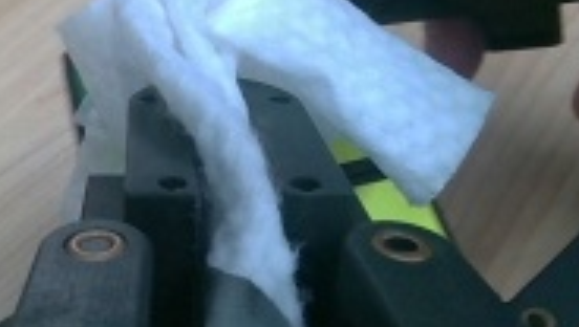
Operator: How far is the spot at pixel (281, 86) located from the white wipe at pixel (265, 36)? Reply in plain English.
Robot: It comes to 0.008 meters.
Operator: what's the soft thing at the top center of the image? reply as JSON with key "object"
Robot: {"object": "white paper towel or cloth"}
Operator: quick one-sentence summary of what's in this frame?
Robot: A crumpled white paper towel or cloth is draped over a black gripper above a light wood surface, with a bit of yellow-green showing behind it.
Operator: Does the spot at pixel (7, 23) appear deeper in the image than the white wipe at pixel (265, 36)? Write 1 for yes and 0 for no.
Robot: 1
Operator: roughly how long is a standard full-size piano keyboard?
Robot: About 1.2 m for the usual 88 keys.
